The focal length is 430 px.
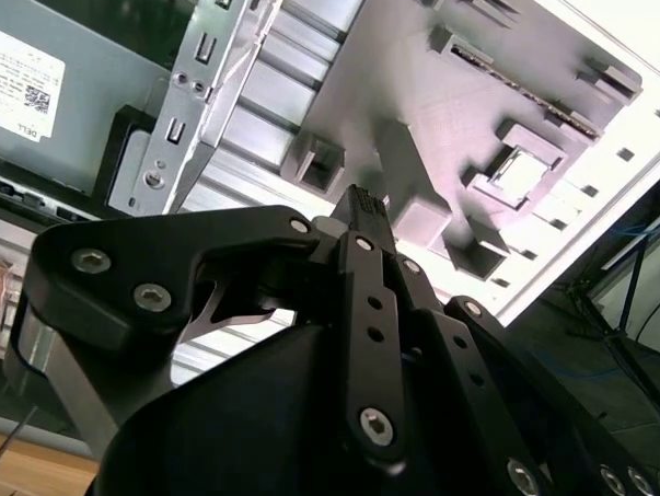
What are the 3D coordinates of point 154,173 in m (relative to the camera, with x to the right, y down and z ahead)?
(-0.079, -0.034, 0.195)

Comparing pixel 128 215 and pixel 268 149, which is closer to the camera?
pixel 128 215

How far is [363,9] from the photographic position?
0.30 m

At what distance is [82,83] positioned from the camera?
0.608ft

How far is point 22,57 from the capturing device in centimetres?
18.0

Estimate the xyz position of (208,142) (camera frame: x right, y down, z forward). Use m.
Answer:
(-0.100, -0.086, 0.353)

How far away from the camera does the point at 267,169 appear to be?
1.239 ft

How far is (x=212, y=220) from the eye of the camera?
101 millimetres

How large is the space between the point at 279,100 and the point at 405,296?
0.27m

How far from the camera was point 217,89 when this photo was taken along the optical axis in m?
0.18

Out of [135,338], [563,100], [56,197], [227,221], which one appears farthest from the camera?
[563,100]

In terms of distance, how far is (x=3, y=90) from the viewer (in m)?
0.19

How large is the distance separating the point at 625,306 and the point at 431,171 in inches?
44.33

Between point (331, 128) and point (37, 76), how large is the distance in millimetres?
213

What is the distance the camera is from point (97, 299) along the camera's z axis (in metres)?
0.07

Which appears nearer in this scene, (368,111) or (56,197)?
(56,197)

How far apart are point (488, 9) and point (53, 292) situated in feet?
1.02
